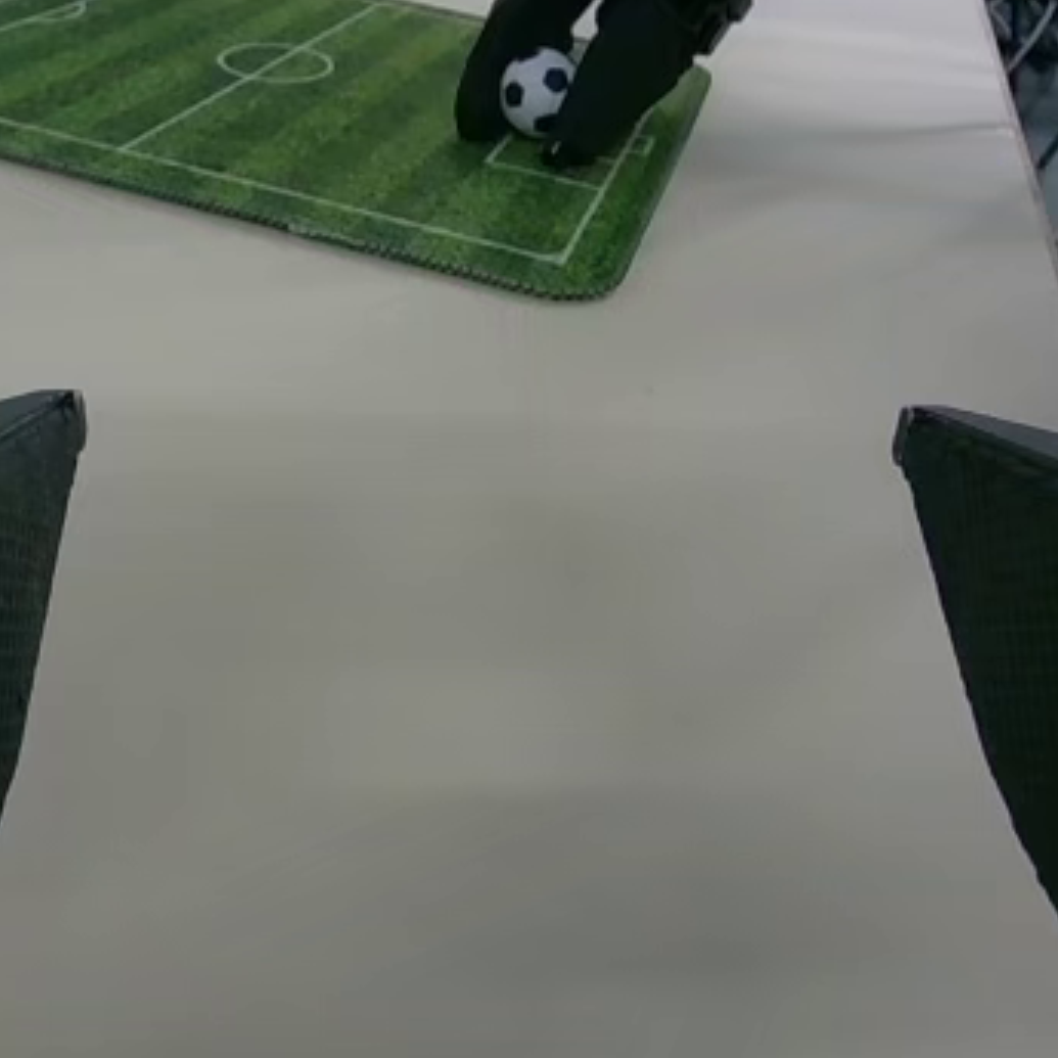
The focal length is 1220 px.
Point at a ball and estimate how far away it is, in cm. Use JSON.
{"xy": [538, 90], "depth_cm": 30.4}
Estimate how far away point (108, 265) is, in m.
0.23
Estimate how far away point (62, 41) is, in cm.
33.3
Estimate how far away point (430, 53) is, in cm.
36.9
